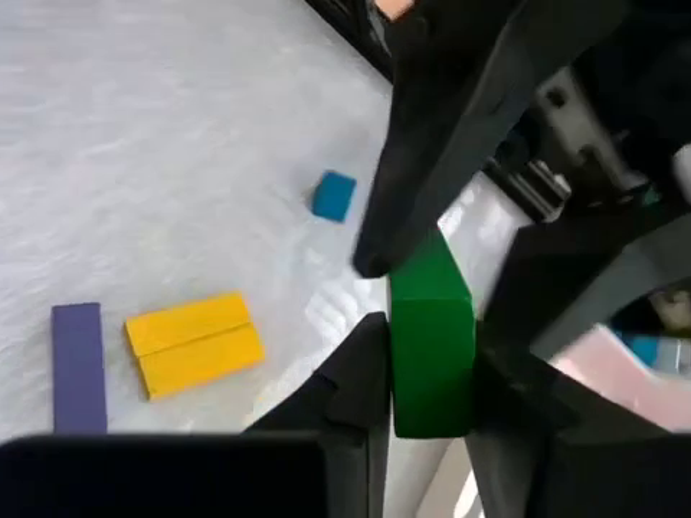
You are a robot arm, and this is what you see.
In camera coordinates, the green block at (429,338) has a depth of 3.1 inches.
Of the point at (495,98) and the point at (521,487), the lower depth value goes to the point at (521,487).
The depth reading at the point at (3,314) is 10.7 inches.
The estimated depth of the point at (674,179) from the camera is 5.1 inches.
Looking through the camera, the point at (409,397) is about 3.2 inches away.
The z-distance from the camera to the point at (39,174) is 12.5 inches.
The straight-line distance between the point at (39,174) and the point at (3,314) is 3.9 inches.
